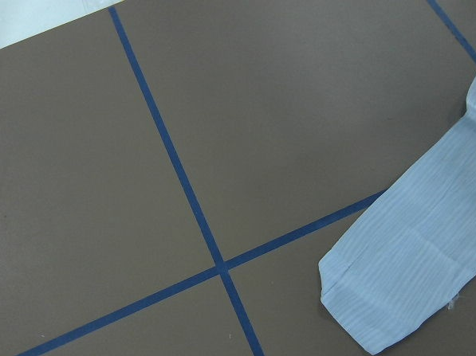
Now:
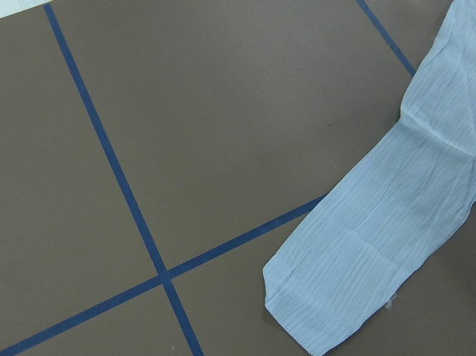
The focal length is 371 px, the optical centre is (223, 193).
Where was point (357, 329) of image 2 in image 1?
[416, 328]
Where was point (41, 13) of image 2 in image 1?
[105, 16]
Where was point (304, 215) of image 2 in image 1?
[362, 210]
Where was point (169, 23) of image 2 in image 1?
[226, 20]
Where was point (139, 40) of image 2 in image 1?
[197, 37]
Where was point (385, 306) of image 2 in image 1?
[446, 306]
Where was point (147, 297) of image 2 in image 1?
[205, 286]
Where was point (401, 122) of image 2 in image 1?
[467, 116]
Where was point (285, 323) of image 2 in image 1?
[340, 318]
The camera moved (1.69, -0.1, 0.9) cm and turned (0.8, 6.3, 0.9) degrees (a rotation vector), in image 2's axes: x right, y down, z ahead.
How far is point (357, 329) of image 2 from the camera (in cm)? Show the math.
In image 1: (416, 328)
Lens distortion: small
With the camera's turn undone = (416, 328) rotated by (-0.8, -6.3, -0.9) degrees = (370, 325)
Shift in x = 370 - 357 = 13 px
Pixels from centre = 370 - 223 = 147 px
Depth = (focal length * move right - pixels from centre * move ahead) / shift = (371 * 1.69 - 147 * 0.9) / 13 = (626.99 - 132.3) / 13 = 494.69 / 13 = 38.1 cm
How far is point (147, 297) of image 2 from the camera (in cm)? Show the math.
In image 1: (205, 286)
Lens distortion: small
With the camera's turn undone = (205, 286) rotated by (-0.8, -6.3, -0.9) degrees = (165, 293)
Shift in x = 165 - 147 = 18 px
Pixels from centre = 165 - 223 = -58 px
Depth = (focal length * move right - pixels from centre * move ahead) / shift = (371 * 1.69 - (-58) * 0.9) / 18 = (626.99 - (-52.2)) / 18 = 679.19 / 18 = 37.7 cm
